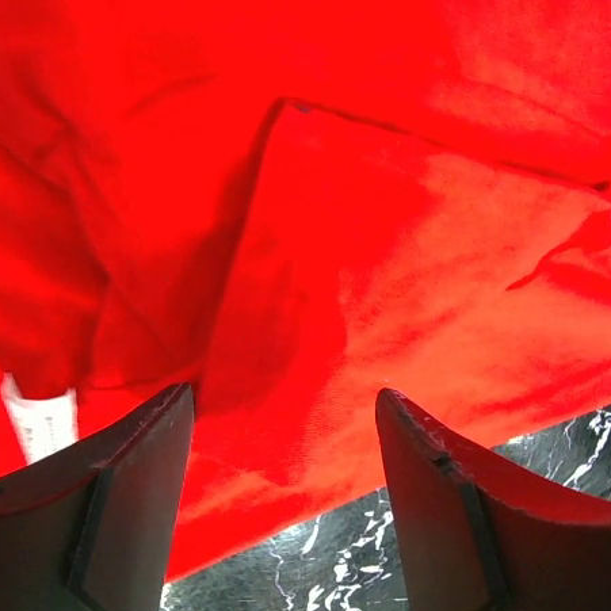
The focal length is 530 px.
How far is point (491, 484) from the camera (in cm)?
8.1
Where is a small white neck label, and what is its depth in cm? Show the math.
Pixel: (46, 423)
Edge pixels: (13, 421), (74, 397)
Size in pixels = √((74 − 13)² + (421 − 397)²) = 66 px
Actual size ≈ 1.7 cm
Depth = focal length × actual size / size in pixels = 530 × 1.7 / 66 = 13.7 cm
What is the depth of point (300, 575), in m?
0.27
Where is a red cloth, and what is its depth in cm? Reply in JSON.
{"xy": [298, 206], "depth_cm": 15.0}
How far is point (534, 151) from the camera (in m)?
0.17
